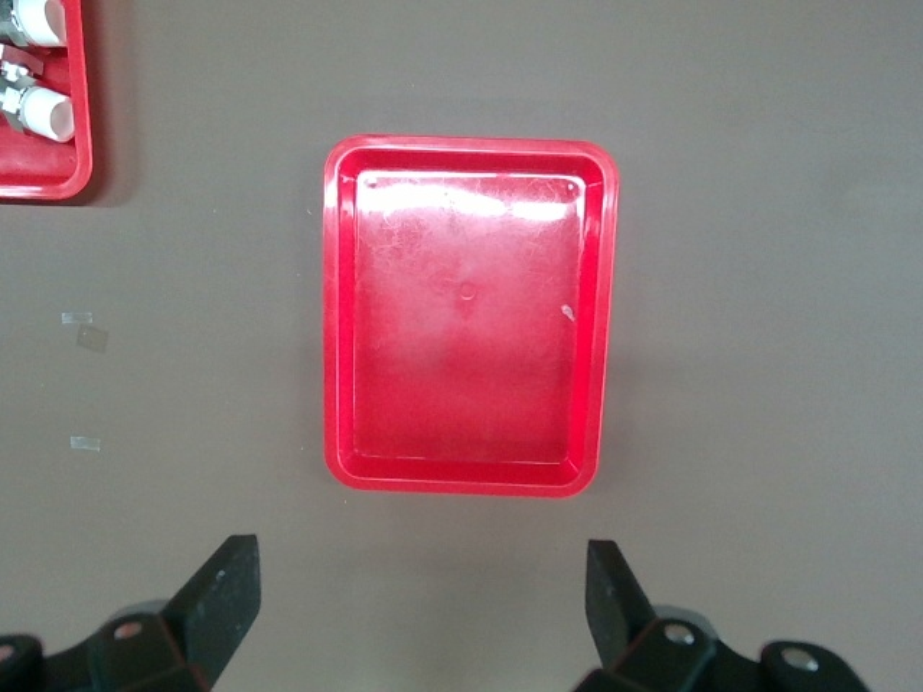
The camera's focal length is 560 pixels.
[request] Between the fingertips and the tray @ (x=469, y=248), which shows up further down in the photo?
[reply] The fingertips.
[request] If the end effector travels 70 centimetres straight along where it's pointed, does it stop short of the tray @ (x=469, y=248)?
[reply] Nope.
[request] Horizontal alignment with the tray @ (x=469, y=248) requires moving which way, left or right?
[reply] Right.
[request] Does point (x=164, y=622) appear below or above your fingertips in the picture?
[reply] Below.
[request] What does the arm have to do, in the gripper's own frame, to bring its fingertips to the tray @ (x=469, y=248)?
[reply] Right 1.8 centimetres, up 11.1 centimetres, forward 38.8 centimetres.
